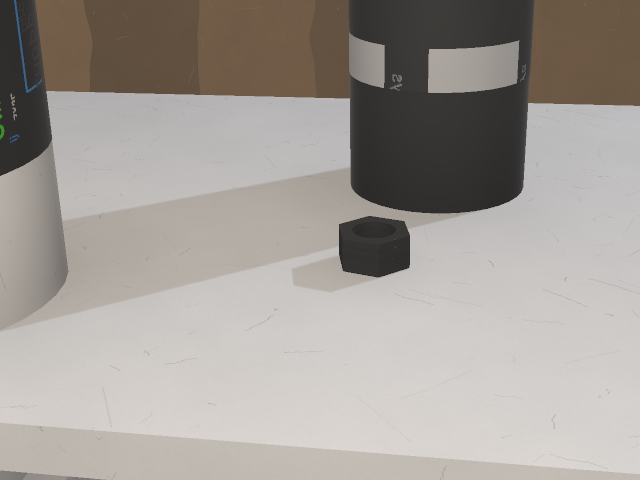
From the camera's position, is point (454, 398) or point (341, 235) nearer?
point (454, 398)

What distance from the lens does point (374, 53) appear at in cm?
32.8

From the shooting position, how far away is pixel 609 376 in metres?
0.24

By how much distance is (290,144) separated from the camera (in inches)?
16.13

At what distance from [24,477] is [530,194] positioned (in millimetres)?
343

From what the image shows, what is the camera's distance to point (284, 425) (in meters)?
0.23

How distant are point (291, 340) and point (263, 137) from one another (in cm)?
17.3

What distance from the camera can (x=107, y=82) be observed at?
76.3 centimetres

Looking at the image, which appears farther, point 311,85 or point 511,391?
point 311,85

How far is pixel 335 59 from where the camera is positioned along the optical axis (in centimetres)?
75.3

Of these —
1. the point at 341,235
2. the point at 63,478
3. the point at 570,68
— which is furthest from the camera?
the point at 570,68

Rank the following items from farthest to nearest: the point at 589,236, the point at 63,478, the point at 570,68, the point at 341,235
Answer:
1. the point at 570,68
2. the point at 63,478
3. the point at 589,236
4. the point at 341,235

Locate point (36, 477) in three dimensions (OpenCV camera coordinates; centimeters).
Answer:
(-15.3, 12.8, 56.3)

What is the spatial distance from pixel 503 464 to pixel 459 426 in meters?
0.01

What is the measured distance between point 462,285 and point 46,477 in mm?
352

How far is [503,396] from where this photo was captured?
0.767 ft

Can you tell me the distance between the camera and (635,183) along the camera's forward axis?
0.36m

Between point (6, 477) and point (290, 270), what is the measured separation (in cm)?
31.0

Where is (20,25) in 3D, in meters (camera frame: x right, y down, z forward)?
(-0.074, -0.053, 0.258)

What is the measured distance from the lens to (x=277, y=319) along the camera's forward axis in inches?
10.67

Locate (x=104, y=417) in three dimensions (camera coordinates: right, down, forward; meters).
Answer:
(-0.047, 0.039, 0.229)

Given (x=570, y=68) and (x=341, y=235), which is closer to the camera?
(x=341, y=235)
